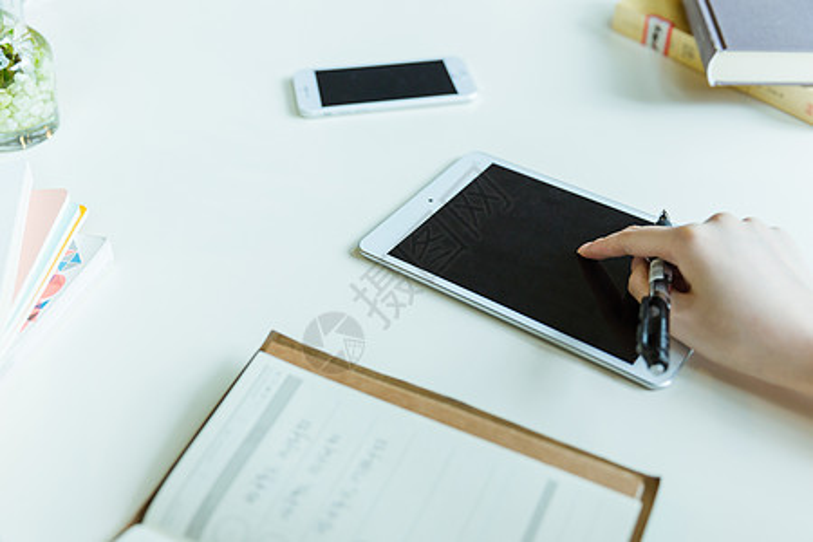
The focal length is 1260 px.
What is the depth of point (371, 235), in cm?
74.9
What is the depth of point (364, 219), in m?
0.770
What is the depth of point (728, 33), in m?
0.866
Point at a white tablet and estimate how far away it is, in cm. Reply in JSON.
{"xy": [523, 259], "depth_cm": 73.2}
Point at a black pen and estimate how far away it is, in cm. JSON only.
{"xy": [656, 313], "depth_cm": 65.9}
